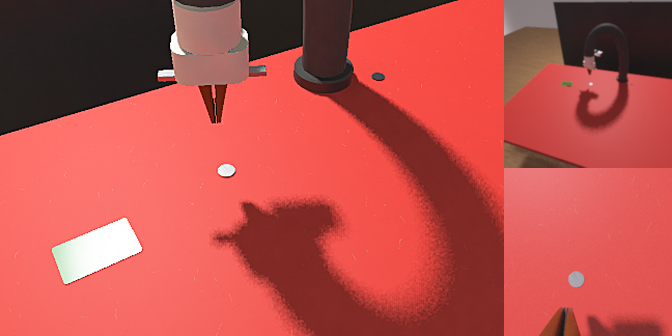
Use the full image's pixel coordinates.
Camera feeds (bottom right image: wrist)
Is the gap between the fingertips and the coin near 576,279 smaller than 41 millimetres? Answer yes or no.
no
